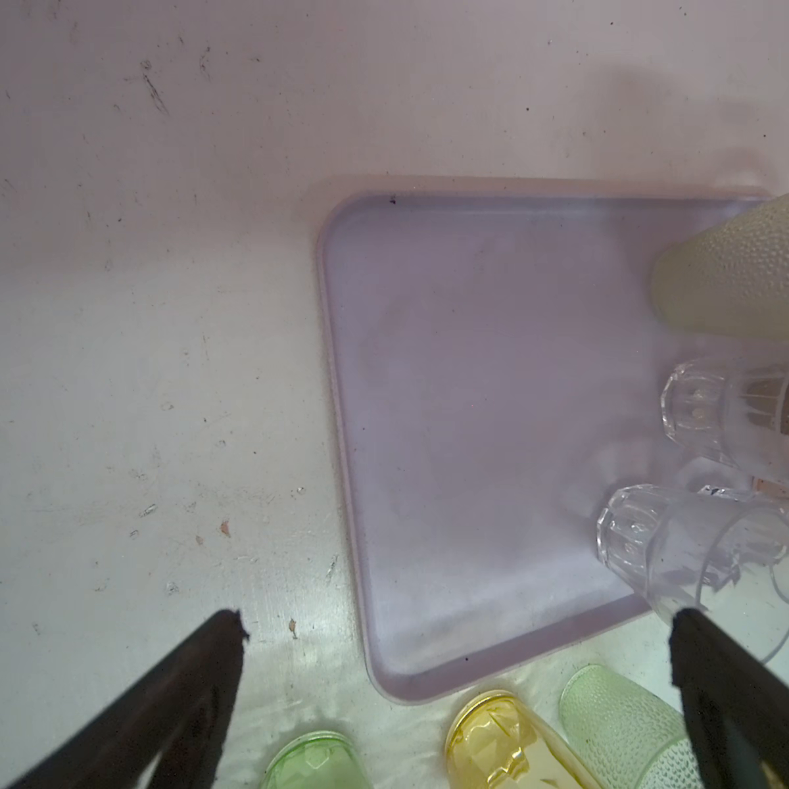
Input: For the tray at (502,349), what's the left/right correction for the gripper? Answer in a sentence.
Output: The sideways correction needed to align the end effector with the tray at (502,349) is 3.0 centimeters right.
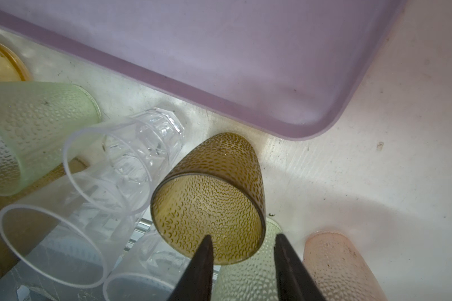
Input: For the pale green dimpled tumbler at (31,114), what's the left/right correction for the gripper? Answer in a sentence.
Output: The sideways correction needed to align the end effector with the pale green dimpled tumbler at (31,114) is 14.8 centimeters left.
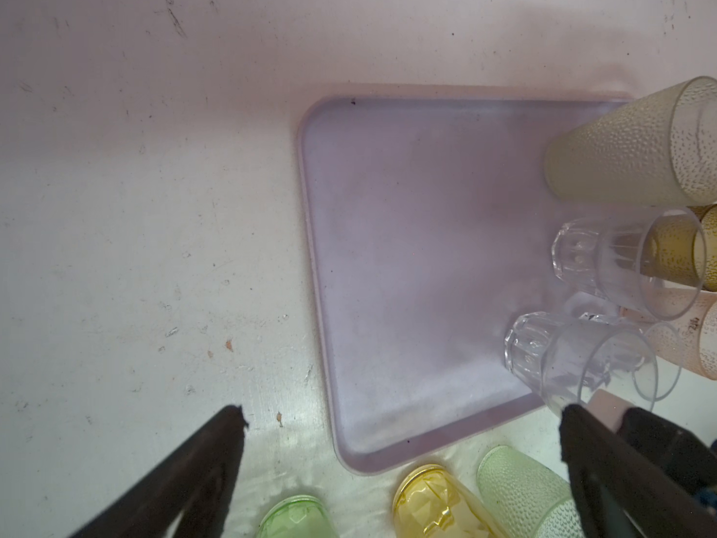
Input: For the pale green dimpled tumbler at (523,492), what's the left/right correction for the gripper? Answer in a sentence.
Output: The sideways correction needed to align the end effector with the pale green dimpled tumbler at (523,492) is 9.8 centimeters right.
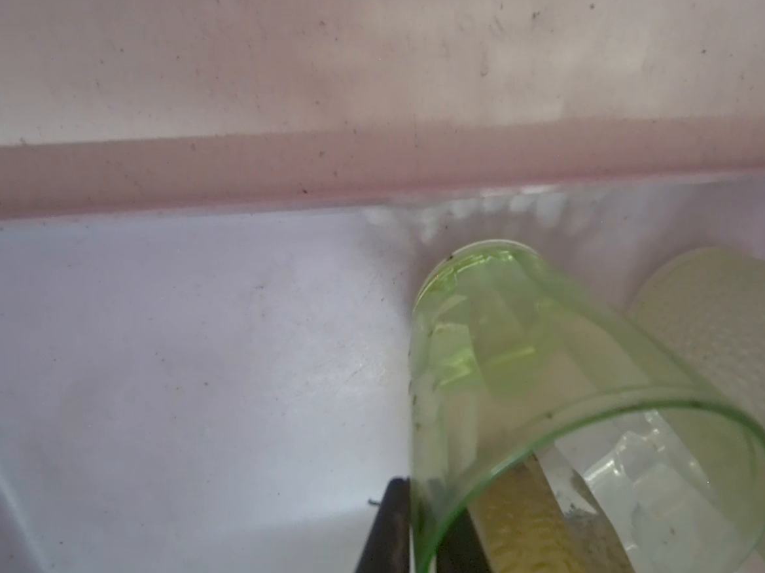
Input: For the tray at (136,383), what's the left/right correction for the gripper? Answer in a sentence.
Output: The sideways correction needed to align the end effector with the tray at (136,383) is 8.8 centimeters left.
